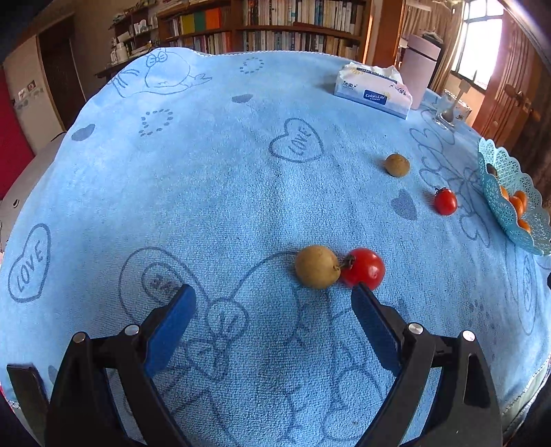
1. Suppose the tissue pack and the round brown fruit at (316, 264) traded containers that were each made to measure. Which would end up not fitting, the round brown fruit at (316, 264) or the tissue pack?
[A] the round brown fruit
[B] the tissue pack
[B] the tissue pack
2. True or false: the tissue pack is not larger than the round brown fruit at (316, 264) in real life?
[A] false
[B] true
[A] false
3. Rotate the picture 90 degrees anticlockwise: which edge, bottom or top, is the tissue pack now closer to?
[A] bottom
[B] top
[B] top
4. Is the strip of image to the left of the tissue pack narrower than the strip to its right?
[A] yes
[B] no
[B] no
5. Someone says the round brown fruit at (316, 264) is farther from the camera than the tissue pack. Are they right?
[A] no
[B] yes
[A] no
